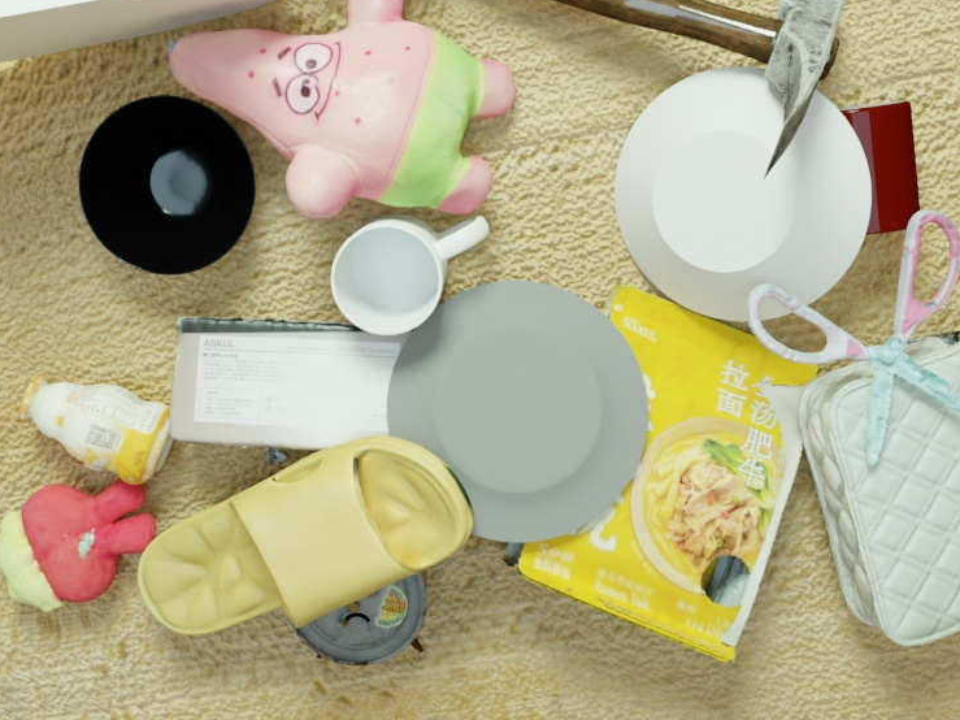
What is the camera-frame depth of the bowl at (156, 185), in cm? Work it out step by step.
Opposite edges: (166, 95), (166, 275)
Physical span parallel to the image plane ≈ 12.7 cm
Span in the image = 275 - 95 = 180 px
Focal length ≈ 1190 px
Depth = focal length · physical span / span in the image = 1190 · 12.7 / 180 = 84.0 cm
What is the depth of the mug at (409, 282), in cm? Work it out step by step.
Opposite edges: (345, 240), (484, 240)
Physical span parallel to the image plane ≈ 9.6 cm
Span in the image = 484 - 345 = 139 px
Depth = focal length · physical span / span in the image = 1190 · 9.6 / 139 = 82.2 cm
